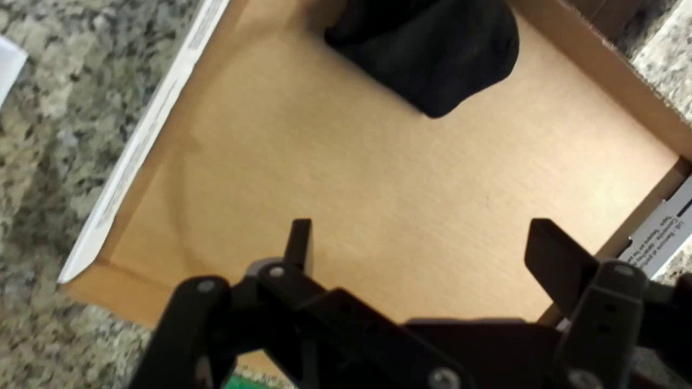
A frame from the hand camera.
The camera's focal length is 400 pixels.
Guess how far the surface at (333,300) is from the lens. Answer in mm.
Somewhere near 95 mm.
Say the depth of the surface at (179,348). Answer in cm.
Roughly 8.5 cm.
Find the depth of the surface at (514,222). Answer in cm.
34.2 cm or so.
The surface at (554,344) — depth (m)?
0.088 m from the camera.
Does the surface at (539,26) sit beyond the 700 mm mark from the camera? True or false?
false
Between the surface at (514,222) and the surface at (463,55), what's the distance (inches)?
Looks like 6.2 in.
